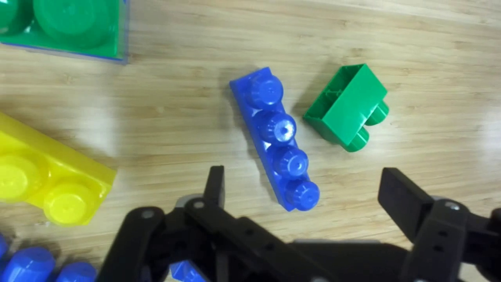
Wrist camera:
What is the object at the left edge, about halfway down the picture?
A yellow toy brick
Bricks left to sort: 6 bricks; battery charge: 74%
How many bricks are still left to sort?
There are 6 bricks left to sort.
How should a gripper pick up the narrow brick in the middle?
Close the fingers on its two long sides and lift it straight up.
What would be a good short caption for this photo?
Toy bricks on a wooden surface
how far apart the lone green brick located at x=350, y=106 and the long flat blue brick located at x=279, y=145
3.1 in
